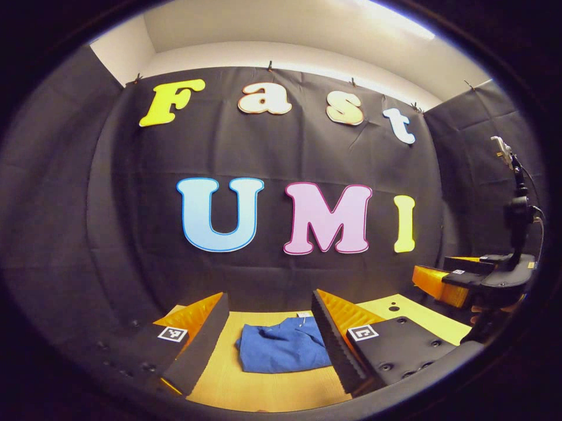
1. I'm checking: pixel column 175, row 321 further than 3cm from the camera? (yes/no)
Yes
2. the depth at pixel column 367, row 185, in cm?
63.3cm
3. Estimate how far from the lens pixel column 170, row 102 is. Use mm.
597mm
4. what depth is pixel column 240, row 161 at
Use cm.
62.3cm
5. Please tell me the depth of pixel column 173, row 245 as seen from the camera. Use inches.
24.3in
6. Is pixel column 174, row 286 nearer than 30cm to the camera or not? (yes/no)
No
